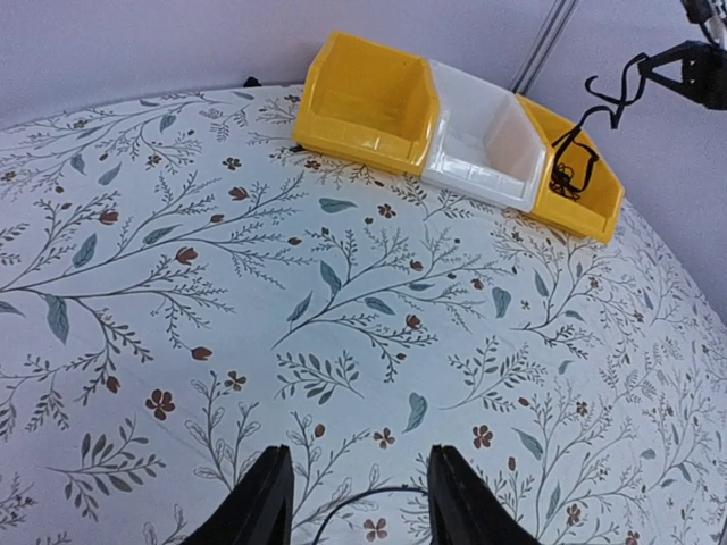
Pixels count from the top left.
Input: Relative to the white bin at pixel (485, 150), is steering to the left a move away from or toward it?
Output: Away from.
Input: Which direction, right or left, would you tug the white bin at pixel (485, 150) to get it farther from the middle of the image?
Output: Right.
